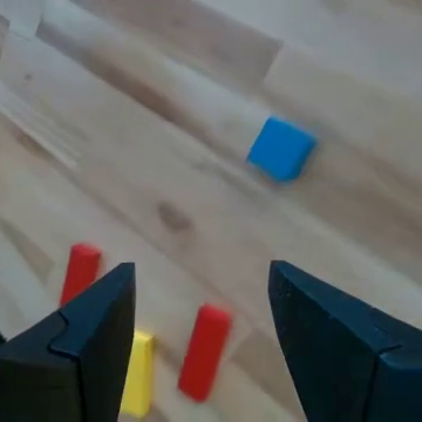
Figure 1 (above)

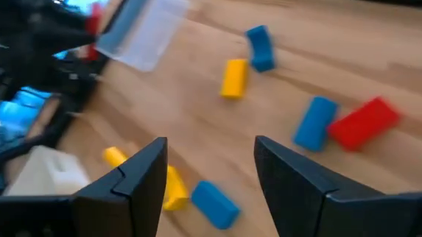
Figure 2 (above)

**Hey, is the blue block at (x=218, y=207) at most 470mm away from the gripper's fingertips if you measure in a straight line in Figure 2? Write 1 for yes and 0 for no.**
1

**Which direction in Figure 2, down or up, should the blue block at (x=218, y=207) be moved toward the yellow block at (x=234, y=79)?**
up

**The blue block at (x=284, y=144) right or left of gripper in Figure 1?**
right

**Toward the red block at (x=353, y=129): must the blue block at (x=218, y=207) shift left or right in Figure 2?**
right

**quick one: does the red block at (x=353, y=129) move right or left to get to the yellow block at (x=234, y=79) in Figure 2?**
left

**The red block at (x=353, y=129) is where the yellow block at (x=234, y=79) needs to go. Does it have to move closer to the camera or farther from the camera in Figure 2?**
closer

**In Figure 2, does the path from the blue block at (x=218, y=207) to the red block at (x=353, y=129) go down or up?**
up

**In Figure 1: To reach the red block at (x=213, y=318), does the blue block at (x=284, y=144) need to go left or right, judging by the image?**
left

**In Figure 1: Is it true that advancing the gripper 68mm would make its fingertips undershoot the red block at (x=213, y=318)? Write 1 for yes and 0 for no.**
1

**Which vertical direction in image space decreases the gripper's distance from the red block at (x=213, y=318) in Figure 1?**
down

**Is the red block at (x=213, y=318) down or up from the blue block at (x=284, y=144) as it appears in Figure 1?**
down

